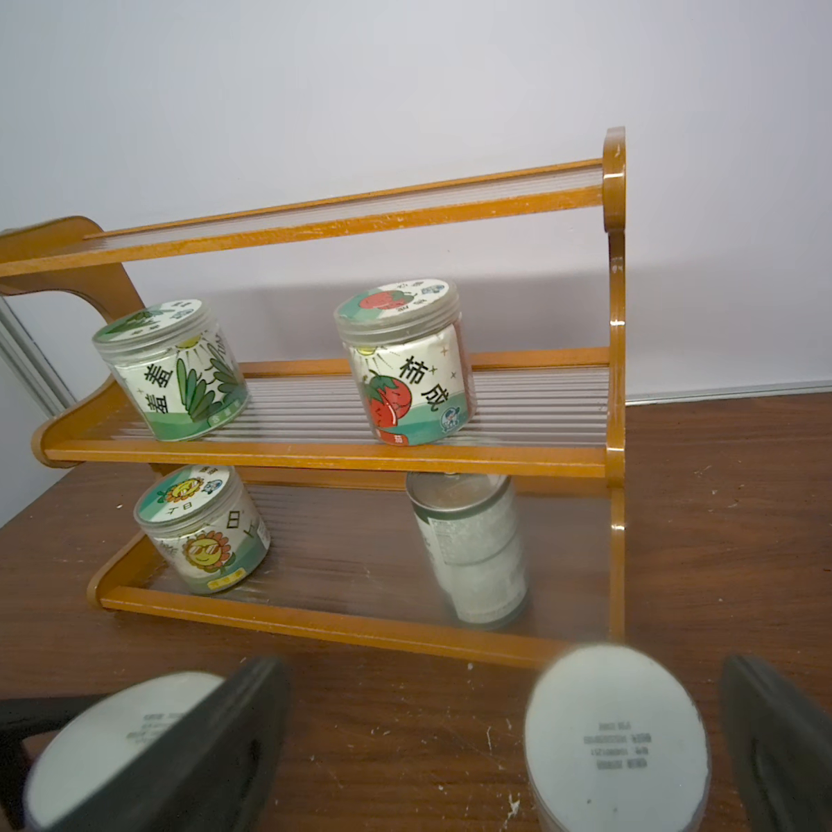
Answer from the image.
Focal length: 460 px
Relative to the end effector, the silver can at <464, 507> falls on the left.
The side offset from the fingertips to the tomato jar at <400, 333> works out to 53 mm to the left.
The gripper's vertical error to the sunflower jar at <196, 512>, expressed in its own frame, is 156 mm down.
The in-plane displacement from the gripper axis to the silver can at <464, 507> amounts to 14 mm to the left and 97 mm down.
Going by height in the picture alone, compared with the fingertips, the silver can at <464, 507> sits higher.
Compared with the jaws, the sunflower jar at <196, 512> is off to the left.
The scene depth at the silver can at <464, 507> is 307 mm.
